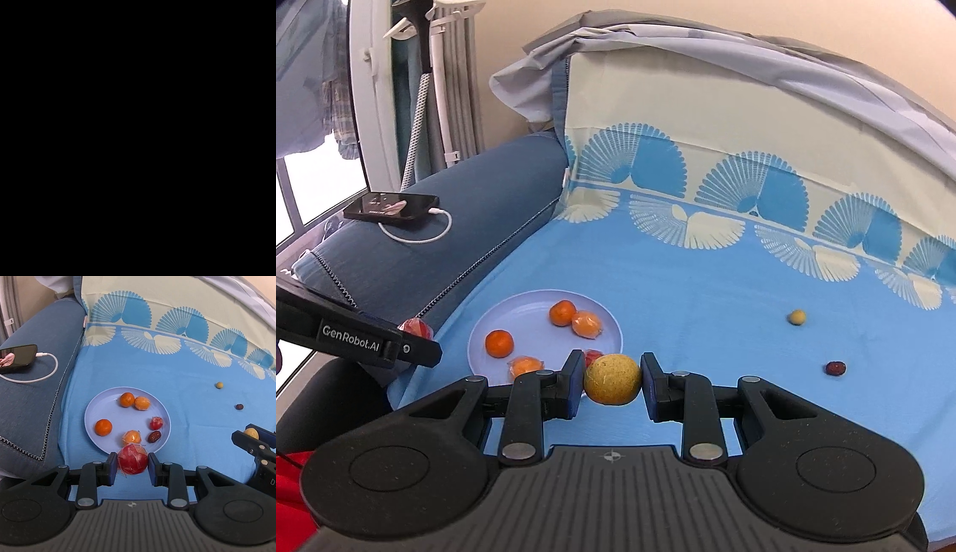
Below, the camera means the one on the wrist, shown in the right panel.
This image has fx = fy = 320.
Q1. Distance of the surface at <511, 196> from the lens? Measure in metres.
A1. 0.557 m

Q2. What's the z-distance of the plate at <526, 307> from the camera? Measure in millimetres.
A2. 454 mm

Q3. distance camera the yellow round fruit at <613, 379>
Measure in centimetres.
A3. 12.4 cm

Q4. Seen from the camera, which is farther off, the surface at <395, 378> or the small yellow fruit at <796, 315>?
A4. the small yellow fruit at <796, 315>

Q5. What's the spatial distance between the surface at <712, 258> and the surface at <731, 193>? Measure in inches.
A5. 7.5 in

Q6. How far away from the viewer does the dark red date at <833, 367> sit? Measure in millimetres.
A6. 359 mm

